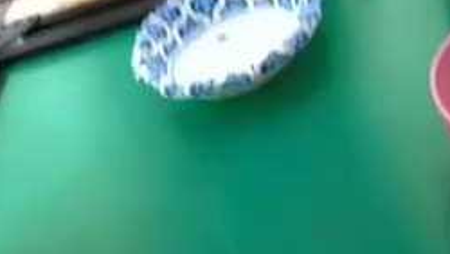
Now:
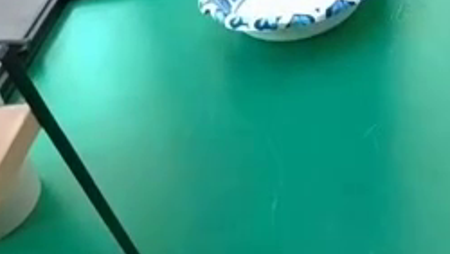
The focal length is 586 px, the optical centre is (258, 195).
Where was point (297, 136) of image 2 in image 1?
[247, 204]
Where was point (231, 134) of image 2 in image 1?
[179, 208]
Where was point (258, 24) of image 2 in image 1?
[193, 89]
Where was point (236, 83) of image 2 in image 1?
[180, 149]
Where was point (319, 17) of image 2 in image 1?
[254, 74]
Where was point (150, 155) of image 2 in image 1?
[98, 241]
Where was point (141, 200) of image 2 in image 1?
out of view
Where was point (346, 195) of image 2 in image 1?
out of view
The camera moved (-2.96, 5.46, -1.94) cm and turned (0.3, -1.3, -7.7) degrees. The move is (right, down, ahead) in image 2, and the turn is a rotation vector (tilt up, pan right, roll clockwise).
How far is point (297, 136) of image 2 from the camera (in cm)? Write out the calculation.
Match in image 1: (247, 204)
Lens distortion: small
With the camera's turn undone = (247, 204) rotated by (-0.3, 1.3, 7.7) degrees = (259, 206)
Parallax in y = 206 - 136 = 70 px
Pixels from centre = 206 - 195 = 11 px
Depth = (focal length * move down - pixels from centre * move ahead) / parallax = (586 * 5.46 - 11 * (-1.94)) / 70 = (3199.56 - (-21.34)) / 70 = 3220.9 / 70 = 46.0 cm
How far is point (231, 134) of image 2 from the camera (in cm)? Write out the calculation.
Match in image 1: (179, 208)
Lens distortion: small
With the camera's turn undone = (179, 208) rotated by (-0.3, 1.3, 7.7) degrees = (191, 201)
Parallax in y = 201 - 134 = 67 px
Pixels from centre = 201 - 195 = 6 px
Depth = (focal length * move down - pixels from centre * move ahead) / parallax = (586 * 5.46 - 6 * (-1.94)) / 67 = (3199.56 - (-11.64)) / 67 = 3211.2 / 67 = 47.9 cm
